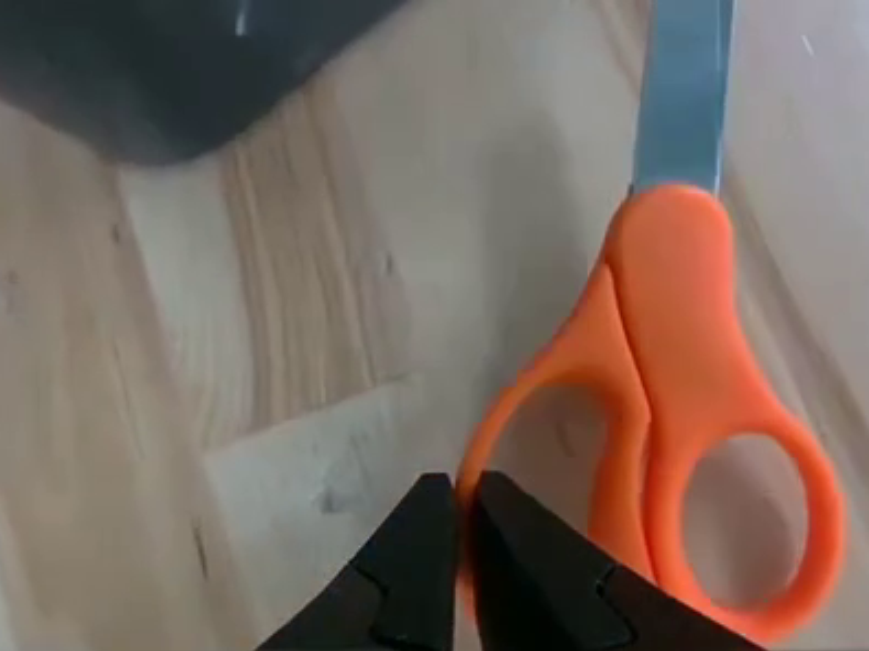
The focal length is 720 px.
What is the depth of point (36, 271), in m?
0.142
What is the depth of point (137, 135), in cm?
13.5
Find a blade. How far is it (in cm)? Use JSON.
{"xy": [683, 89], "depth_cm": 11.7}
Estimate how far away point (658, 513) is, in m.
0.118
